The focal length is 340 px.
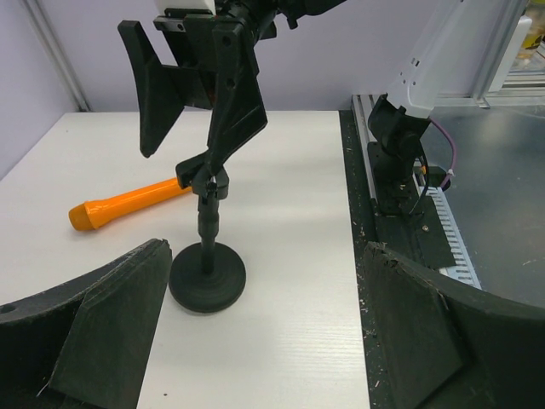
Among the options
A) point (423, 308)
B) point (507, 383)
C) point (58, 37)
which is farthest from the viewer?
point (58, 37)

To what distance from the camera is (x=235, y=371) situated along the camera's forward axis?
400 millimetres

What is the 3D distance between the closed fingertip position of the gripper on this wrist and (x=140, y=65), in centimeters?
24.7

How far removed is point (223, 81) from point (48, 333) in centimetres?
24.8

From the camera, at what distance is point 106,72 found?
84.1 centimetres

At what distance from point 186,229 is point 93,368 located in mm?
486

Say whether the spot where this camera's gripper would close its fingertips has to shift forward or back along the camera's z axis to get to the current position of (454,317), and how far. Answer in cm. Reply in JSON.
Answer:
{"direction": "back", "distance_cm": 7.3}

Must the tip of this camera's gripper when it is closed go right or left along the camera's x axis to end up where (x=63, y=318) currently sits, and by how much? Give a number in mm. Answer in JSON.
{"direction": "left", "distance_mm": 42}

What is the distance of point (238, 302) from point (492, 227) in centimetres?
41.4

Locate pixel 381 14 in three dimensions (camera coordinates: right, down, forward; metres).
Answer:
(0.233, -0.412, 0.711)

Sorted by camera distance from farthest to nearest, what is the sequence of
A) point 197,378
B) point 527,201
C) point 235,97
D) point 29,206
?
point 29,206
point 527,201
point 197,378
point 235,97

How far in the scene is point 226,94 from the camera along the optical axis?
281 mm

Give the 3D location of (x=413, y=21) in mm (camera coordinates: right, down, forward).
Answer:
(304, -400, 718)

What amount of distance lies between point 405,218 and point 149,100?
42.4 centimetres

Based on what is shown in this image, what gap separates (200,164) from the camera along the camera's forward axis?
32.4cm

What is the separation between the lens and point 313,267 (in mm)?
497

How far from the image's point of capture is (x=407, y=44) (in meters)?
0.751

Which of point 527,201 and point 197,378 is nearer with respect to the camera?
point 197,378

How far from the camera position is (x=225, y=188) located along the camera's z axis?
0.353 m

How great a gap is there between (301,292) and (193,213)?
0.239 meters

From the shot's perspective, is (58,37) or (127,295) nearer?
(127,295)

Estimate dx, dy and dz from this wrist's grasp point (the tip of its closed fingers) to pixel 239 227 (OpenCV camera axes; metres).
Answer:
(-0.052, 0.018, 0.408)

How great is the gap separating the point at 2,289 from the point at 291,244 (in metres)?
0.441

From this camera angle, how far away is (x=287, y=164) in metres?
0.667

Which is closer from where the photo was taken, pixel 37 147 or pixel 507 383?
pixel 507 383

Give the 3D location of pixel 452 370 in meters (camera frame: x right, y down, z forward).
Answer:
(0.042, 0.038, 0.077)

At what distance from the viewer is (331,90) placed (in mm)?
836
